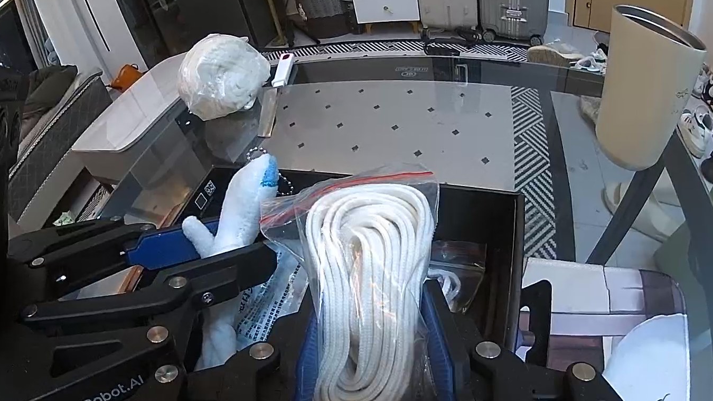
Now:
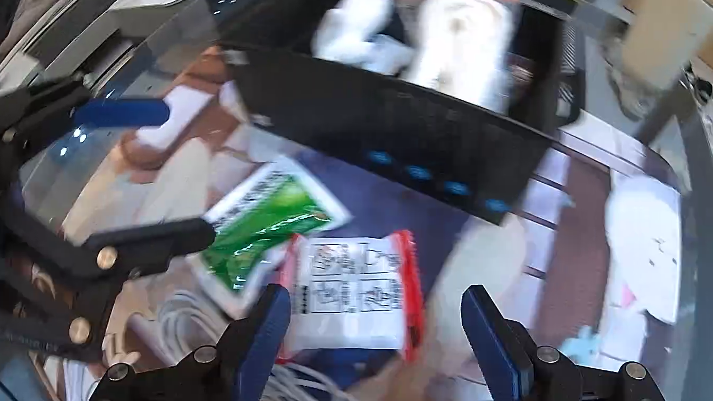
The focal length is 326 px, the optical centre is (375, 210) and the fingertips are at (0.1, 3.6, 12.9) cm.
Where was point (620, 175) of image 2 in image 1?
[614, 340]
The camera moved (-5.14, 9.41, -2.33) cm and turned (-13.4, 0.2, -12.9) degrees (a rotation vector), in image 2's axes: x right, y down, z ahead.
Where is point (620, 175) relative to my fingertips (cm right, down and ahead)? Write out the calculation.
Match in image 1: (614, 340)
Lens distortion: too large to triangulate
Estimated depth: about 18.0 cm
Right of the camera: about 17.2 cm
Down from the camera: about -2.4 cm
Offset = (right, down, depth) - fingertips = (17.2, -2.4, 18.0) - (0.1, 3.6, 12.9) = (17.1, -6.0, 5.1) cm
Would the fingertips close on that exact spot? no
